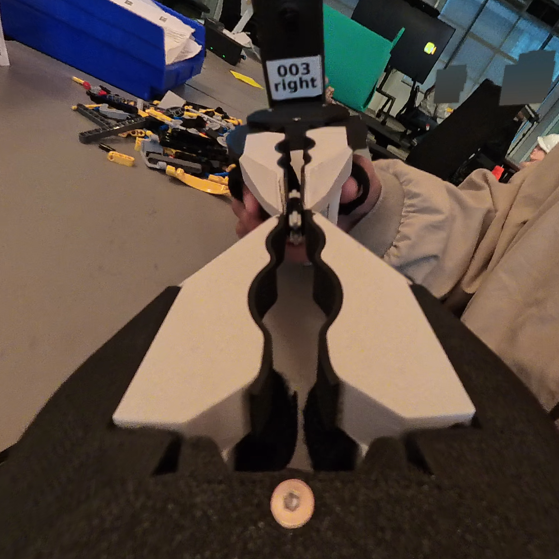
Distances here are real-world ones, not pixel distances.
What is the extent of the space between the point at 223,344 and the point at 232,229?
288 mm

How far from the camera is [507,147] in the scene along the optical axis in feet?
9.103

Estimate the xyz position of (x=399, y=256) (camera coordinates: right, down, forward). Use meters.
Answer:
(0.117, -0.025, 0.344)

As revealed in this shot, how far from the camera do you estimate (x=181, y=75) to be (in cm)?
55.2

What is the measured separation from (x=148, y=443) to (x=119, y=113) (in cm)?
45.3

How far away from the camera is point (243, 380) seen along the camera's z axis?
7.3cm

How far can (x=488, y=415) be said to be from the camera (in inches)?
2.56

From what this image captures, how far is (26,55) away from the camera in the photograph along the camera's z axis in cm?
46.6

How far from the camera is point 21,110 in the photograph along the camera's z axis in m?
0.362

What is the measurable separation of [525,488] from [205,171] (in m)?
0.406

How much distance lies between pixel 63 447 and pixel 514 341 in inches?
11.69

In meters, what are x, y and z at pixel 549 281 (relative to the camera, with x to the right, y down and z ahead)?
(0.203, 0.000, 0.262)

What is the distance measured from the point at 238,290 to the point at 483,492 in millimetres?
64

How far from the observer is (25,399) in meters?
0.180

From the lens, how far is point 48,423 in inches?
2.69

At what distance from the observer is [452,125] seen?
1314mm

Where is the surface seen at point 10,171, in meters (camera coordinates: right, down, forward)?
(-0.208, -0.086, 0.290)
